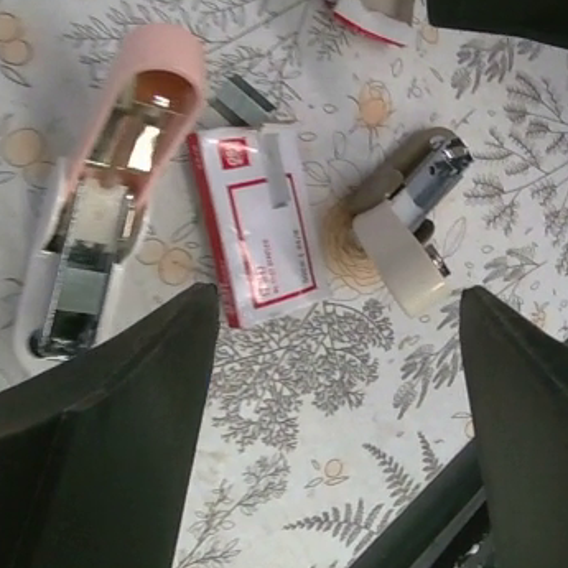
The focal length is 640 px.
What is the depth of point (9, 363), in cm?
19.1
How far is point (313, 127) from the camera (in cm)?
25.1
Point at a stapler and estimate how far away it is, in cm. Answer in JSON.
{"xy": [96, 201], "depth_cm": 18.6}
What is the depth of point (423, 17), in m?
0.283
